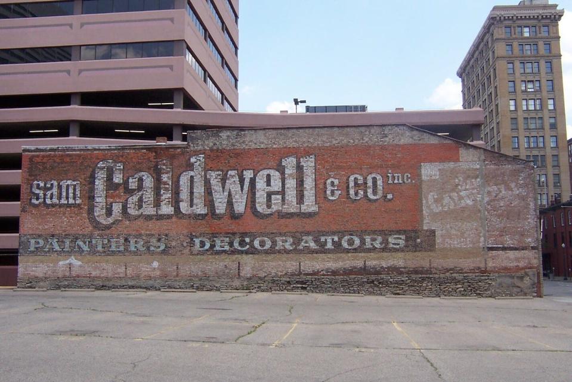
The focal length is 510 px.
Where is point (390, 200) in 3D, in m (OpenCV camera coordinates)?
(4.91, 0.45, 23.89)

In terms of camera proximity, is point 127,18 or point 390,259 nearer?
point 390,259

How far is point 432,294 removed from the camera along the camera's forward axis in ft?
76.6

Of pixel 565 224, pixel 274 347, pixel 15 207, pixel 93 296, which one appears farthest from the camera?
pixel 565 224

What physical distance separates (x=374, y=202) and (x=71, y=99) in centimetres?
2858

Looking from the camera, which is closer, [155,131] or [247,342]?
[247,342]

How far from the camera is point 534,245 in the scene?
76.3 ft

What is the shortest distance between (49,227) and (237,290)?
1003cm

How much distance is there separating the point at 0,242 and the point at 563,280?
2313 inches

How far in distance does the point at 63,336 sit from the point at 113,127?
30.8m

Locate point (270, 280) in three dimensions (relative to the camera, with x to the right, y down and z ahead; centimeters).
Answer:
(-74, 427, 2411)

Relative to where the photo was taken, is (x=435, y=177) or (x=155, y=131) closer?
(x=435, y=177)

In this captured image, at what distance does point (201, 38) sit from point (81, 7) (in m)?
10.0

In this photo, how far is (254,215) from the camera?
24.4m

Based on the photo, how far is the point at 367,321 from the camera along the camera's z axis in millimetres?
15273

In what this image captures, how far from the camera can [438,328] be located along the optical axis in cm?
1415

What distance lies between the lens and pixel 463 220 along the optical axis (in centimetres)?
2353

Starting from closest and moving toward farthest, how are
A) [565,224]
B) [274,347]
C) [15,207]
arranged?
[274,347] < [15,207] < [565,224]

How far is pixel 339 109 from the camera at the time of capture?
44844 mm

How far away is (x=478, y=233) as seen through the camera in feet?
76.8

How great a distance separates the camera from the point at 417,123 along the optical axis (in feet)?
113

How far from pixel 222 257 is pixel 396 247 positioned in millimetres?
8249

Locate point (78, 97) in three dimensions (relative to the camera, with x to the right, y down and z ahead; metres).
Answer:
(-16.78, -7.57, 41.09)
